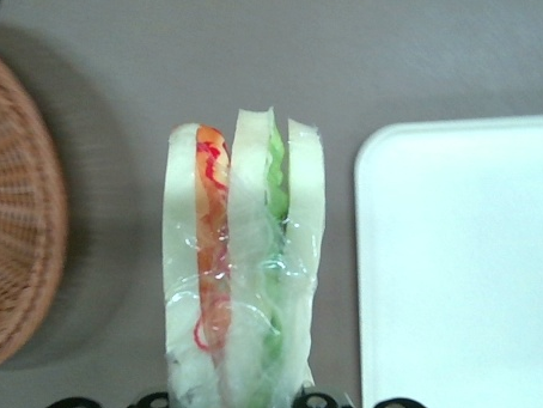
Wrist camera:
Depth of the cream tray @ (520,282) minus depth of the wrapped sandwich @ (242,282)?
Approximately 21.5 cm

Order the surface at (237,16) and the surface at (78,393) by distance to the camera: which is closest?
The surface at (237,16)

Now find how far the surface at (135,126) is from the wrapped sandwich @ (242,282).
Approximately 27.3 cm

Determine whether the surface at (376,138) is positioned at a distance of less than 44 cm from the camera.
Yes

